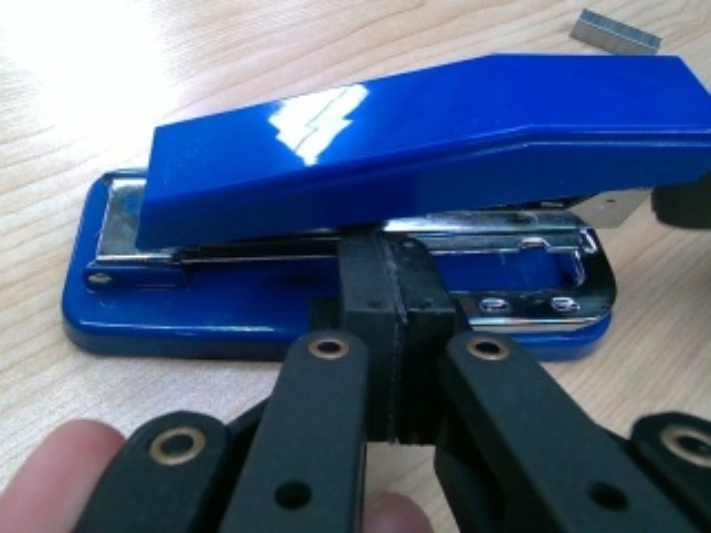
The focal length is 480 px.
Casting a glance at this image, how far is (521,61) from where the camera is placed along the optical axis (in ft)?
0.315

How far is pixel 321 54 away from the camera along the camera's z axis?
0.608 ft

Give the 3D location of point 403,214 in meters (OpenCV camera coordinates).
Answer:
(0.008, -0.009, 0.088)

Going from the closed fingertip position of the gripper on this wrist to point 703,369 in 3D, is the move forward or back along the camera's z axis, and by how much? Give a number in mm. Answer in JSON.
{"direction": "forward", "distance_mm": 19}

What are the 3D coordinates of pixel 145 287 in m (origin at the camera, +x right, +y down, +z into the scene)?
(-0.047, 0.005, 0.105)

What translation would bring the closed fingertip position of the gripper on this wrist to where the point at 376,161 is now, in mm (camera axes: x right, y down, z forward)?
(0, -26, -28)

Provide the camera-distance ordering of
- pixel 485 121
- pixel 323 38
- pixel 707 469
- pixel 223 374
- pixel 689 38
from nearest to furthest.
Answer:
pixel 707 469 → pixel 485 121 → pixel 223 374 → pixel 323 38 → pixel 689 38

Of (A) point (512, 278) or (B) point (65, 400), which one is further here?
(A) point (512, 278)

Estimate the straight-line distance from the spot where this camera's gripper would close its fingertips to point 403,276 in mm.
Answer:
37

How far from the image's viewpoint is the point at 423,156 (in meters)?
0.086

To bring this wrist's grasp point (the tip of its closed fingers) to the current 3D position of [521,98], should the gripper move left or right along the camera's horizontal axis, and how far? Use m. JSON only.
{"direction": "right", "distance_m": 0.027}

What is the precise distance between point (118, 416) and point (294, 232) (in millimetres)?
55

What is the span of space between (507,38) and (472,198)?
0.155m

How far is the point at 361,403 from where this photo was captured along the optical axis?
5.3 centimetres

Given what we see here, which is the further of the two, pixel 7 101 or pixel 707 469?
pixel 7 101

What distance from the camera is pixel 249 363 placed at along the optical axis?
11.2cm

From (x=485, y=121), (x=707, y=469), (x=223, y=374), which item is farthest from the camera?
(x=223, y=374)

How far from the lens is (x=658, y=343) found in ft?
0.445

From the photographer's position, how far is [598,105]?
3.51 inches

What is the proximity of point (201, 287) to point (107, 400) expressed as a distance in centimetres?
3.1

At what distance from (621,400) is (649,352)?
19mm

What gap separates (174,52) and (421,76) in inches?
4.59

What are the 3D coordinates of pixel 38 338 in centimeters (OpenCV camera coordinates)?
(-7.2, 1.7, 10.6)

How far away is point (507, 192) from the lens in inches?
3.64

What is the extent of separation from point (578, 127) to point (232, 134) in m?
0.064

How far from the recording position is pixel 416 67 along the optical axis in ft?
0.625

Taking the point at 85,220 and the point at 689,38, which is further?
the point at 689,38
